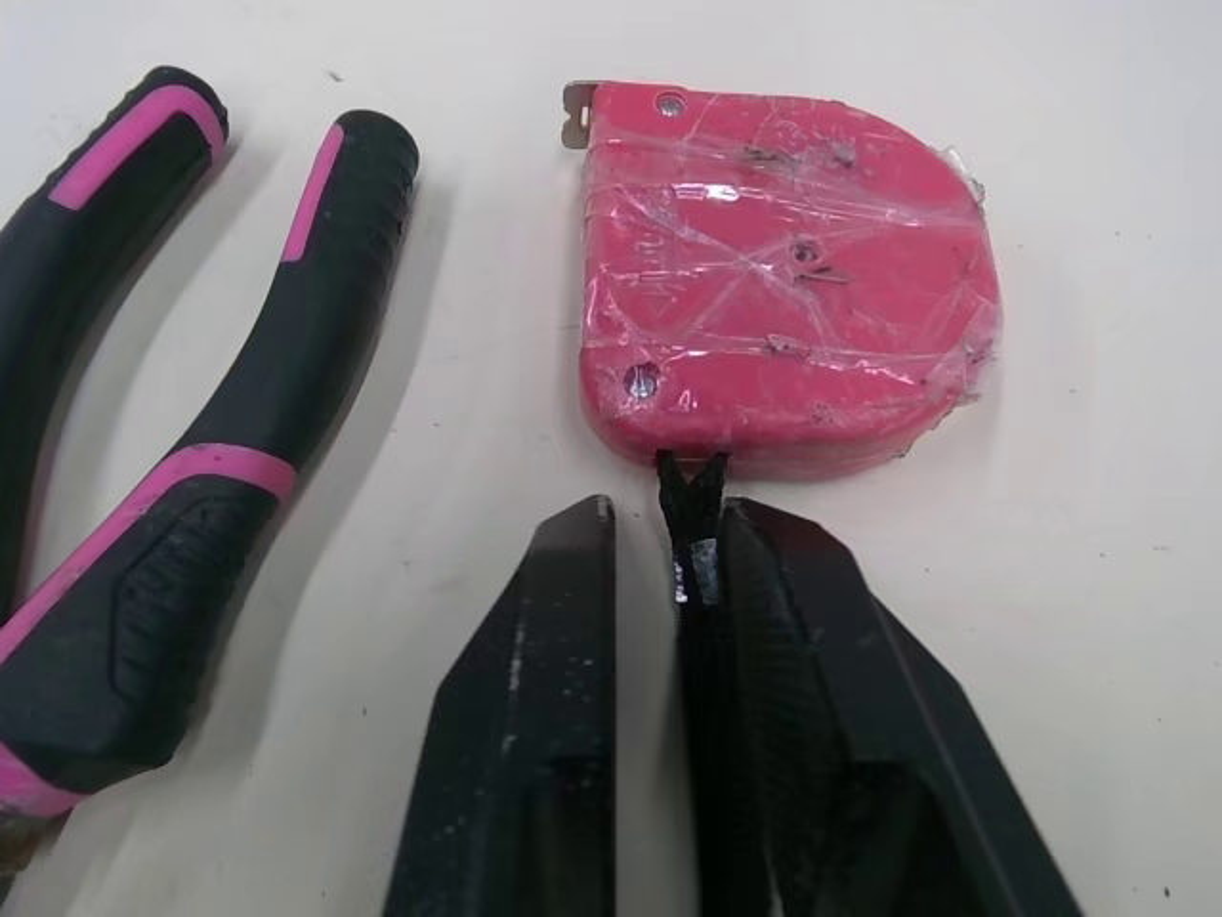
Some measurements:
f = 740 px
lens-to-pink tape measure seen at (781, 266) distance (inches): 4.0
width of the pink tape measure seen at (781, 266) in scene (inches): 2.3
